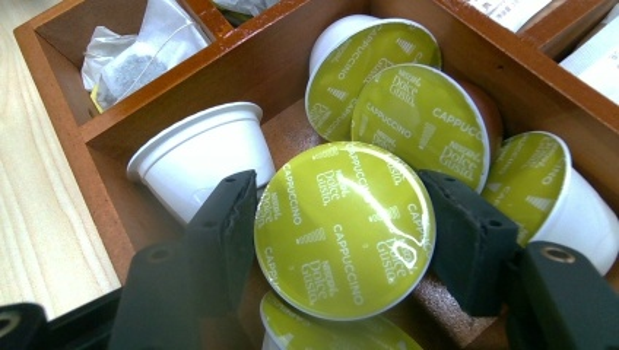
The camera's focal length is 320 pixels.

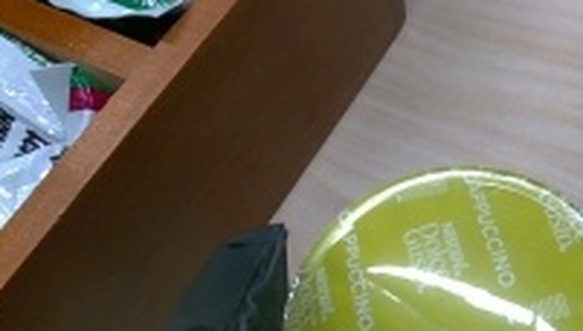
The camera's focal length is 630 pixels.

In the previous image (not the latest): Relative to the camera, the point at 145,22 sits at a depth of 0.129 m.
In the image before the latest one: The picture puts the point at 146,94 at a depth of 0.105 m.
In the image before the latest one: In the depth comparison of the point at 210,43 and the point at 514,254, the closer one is the point at 514,254.
